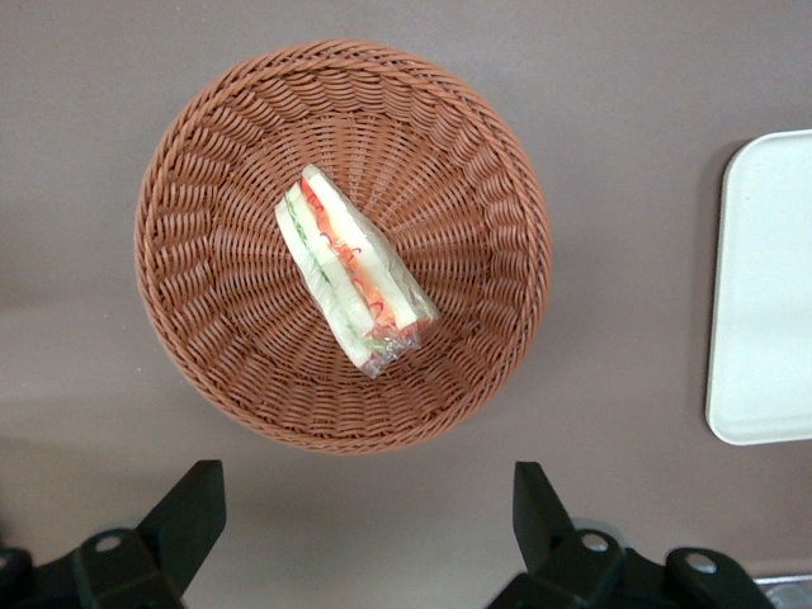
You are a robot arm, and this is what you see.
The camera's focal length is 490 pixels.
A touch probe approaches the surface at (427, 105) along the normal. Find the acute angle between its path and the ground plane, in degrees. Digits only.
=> 25
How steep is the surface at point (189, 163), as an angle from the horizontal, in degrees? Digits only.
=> 61
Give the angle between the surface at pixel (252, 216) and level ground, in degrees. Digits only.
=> 9
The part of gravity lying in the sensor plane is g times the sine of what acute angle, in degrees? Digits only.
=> 15
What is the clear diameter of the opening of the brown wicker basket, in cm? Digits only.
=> 27
